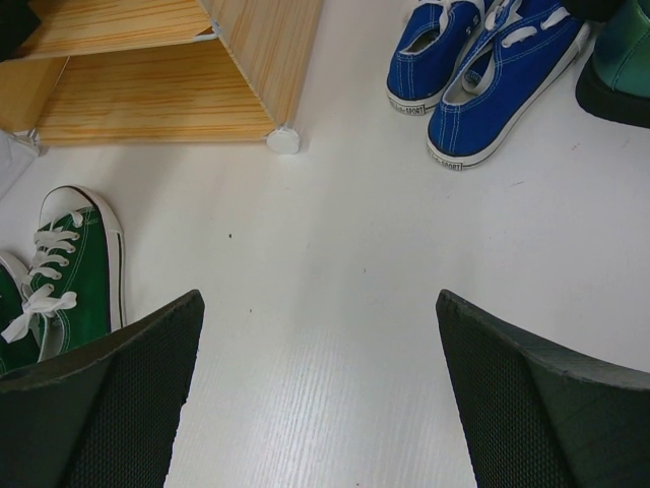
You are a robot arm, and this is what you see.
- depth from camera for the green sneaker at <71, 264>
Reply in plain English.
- From where the picture was taken, the green sneaker at <71, 264> is about 414 millimeters away.
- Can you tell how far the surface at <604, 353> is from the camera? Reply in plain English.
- Relative to the camera, the surface at <604, 353> sits at a depth of 302 millimeters.
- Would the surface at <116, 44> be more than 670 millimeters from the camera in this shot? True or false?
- False
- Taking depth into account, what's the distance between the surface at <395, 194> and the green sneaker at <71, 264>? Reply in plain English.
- The estimated distance from the green sneaker at <71, 264> to the surface at <395, 194> is 345 millimeters.
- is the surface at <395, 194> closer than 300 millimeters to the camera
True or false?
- False
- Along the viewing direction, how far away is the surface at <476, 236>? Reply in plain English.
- The scene depth at the surface at <476, 236> is 362 millimeters.
